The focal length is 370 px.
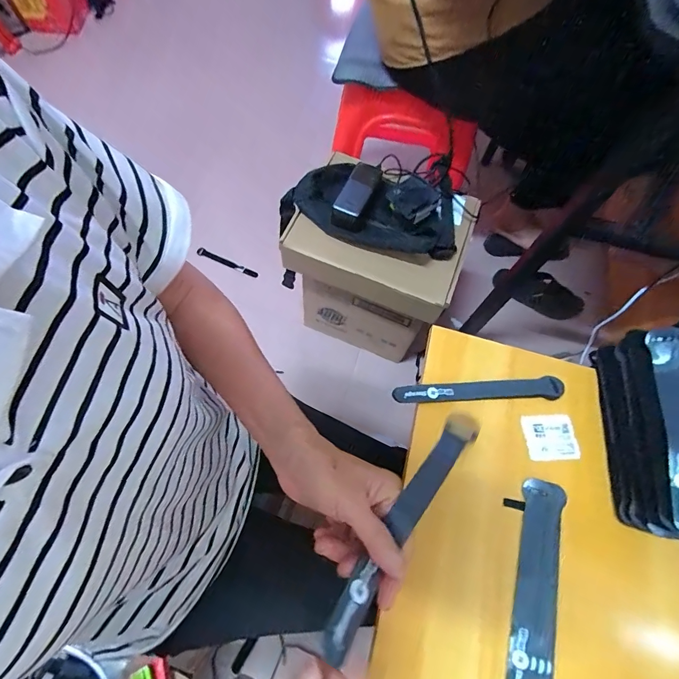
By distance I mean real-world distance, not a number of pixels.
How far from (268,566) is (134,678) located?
29.9 centimetres

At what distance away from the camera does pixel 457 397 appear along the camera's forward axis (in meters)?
0.428

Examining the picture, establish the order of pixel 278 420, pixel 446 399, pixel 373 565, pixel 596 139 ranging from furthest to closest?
1. pixel 596 139
2. pixel 446 399
3. pixel 278 420
4. pixel 373 565

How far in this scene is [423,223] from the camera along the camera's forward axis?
2.291 ft

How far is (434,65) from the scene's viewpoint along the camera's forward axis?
2.093ft

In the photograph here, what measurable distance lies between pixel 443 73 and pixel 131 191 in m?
0.621

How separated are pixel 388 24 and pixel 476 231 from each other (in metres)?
0.695

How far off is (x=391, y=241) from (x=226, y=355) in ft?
1.499

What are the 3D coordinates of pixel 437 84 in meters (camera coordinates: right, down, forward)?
(0.176, -0.458, 0.666)

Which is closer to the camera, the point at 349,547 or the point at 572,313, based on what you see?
the point at 349,547

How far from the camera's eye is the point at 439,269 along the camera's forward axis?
0.688 meters

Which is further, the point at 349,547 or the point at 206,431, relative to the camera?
the point at 206,431

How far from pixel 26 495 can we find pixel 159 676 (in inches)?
23.47

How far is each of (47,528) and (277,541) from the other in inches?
14.46

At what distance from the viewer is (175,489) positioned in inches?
11.43

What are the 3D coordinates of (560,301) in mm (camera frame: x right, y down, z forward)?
(663, -114, 1111)

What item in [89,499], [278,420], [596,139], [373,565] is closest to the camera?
[89,499]

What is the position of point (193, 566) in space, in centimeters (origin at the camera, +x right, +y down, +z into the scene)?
(-14.1, 21.8, 35.7)

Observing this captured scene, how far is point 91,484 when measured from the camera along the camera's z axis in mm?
205

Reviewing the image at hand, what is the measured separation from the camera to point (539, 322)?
43.22 inches

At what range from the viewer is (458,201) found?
0.725 metres

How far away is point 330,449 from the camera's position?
0.892 feet

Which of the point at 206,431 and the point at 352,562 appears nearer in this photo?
the point at 352,562
